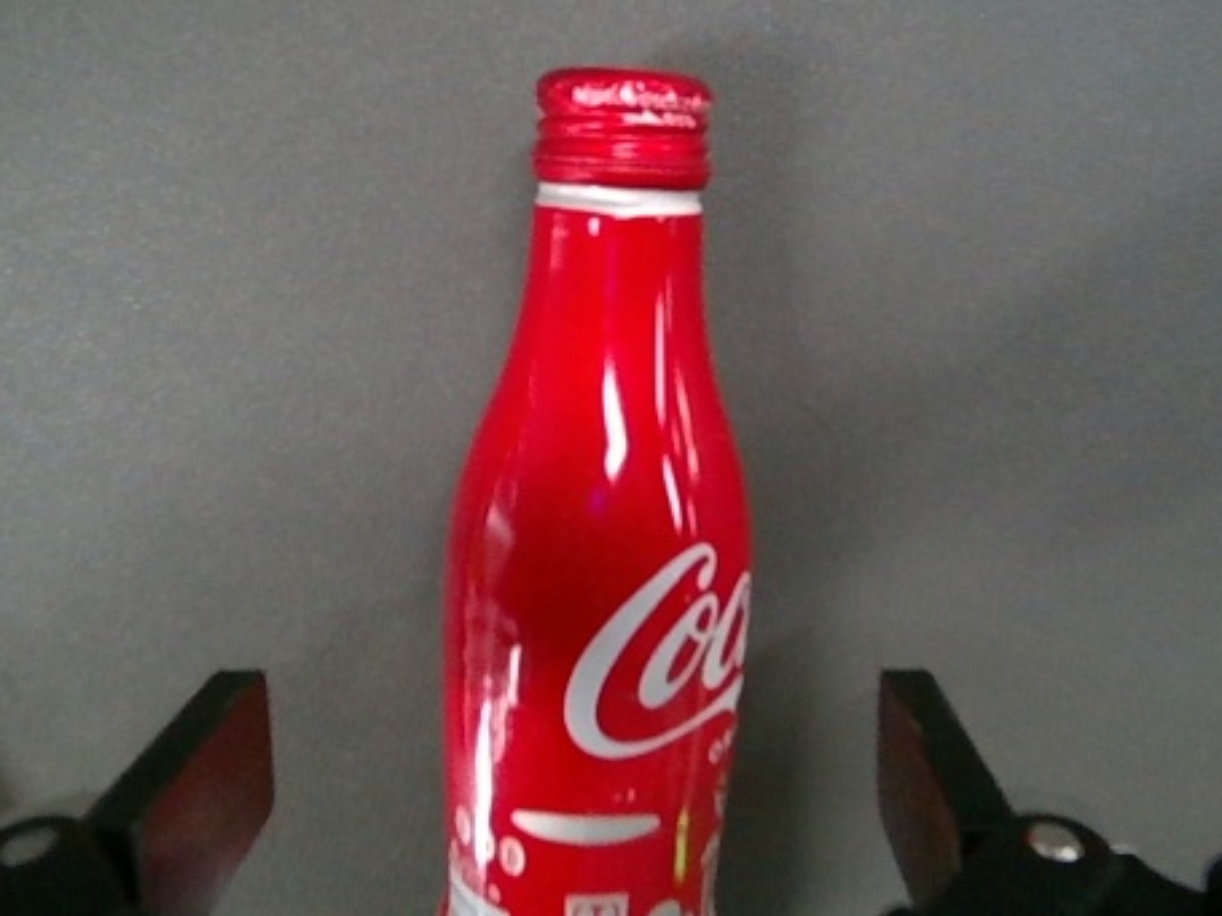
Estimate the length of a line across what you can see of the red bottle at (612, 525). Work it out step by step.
Physical size ≈ 4.4 cm
Opposite edges: (456, 521), (748, 529)
Size in pixels = sqrt((748 - 456)^2 + (529 - 521)^2) = 292 px
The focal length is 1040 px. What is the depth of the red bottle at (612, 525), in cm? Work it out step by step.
Depth = focal length * physical size / size in pixels = 1040 * 4.4 / 292 = 15.7 cm
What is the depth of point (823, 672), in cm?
20.2
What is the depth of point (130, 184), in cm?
18.7
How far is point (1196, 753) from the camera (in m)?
0.20
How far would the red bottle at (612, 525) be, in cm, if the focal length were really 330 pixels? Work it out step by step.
Depth = focal length * physical size / size in pixels = 330 * 4.4 / 292 = 5.0 cm
